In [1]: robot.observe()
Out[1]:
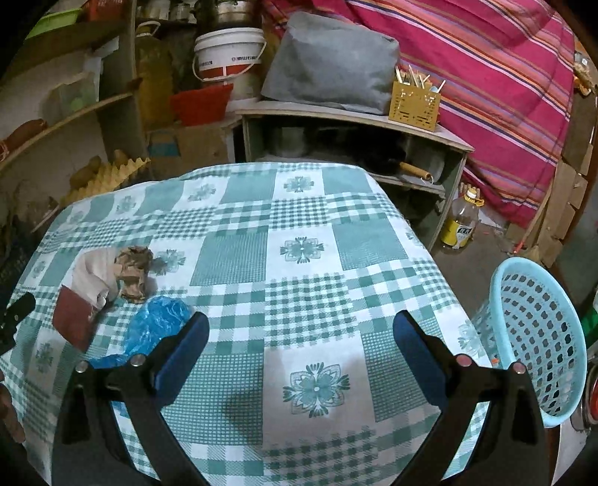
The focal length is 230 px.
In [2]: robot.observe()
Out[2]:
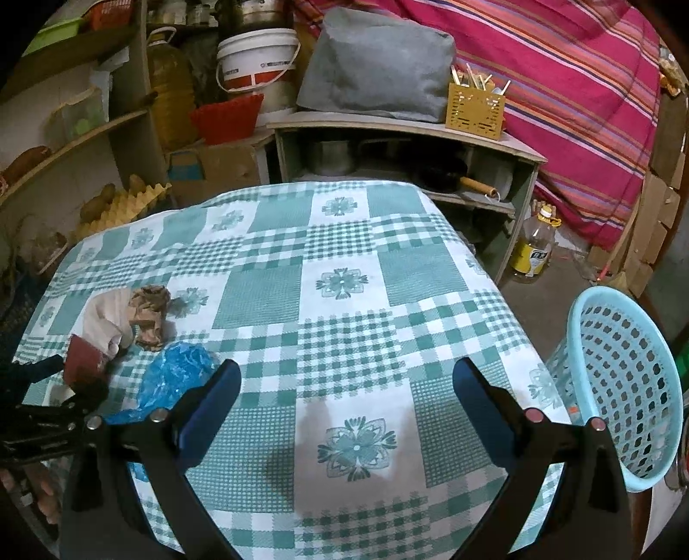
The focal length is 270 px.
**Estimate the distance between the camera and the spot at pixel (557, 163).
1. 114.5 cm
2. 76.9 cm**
2

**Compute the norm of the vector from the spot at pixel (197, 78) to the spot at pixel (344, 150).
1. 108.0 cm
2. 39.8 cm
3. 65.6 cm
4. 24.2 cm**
3

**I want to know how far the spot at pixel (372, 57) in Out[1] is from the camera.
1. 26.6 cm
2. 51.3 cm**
2

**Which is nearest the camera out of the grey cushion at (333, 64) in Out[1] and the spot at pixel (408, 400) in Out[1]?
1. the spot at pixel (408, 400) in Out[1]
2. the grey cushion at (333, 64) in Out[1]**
1

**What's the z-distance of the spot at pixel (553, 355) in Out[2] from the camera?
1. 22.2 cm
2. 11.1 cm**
1

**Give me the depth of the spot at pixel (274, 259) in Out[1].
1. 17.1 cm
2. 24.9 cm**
2

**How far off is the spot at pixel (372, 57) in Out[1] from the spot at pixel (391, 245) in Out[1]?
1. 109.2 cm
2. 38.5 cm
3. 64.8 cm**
3

